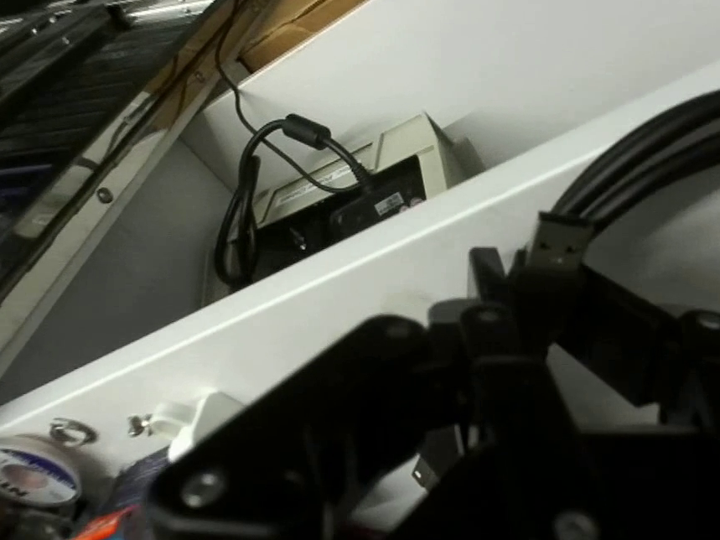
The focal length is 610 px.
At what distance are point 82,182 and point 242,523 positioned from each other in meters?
0.350

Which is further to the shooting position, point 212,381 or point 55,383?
point 55,383

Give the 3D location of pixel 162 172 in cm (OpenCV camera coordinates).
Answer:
(-15.6, -7.8, 50.7)

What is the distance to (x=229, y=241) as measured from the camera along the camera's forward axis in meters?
0.488

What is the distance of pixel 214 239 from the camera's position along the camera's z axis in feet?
1.722

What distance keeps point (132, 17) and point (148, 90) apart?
304 millimetres

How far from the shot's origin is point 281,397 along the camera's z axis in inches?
4.00

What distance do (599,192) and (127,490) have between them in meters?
0.218

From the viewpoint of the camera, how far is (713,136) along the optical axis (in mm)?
138

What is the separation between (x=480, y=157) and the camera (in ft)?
1.672

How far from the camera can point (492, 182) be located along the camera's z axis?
0.560 feet

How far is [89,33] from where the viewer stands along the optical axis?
0.659 meters

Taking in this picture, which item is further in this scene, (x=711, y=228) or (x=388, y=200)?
(x=388, y=200)

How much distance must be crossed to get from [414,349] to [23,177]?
34.7 centimetres

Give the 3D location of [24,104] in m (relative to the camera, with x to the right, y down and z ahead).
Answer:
(-0.285, -0.142, 0.555)

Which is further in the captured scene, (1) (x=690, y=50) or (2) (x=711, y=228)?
(1) (x=690, y=50)

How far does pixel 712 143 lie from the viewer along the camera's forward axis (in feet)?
0.452
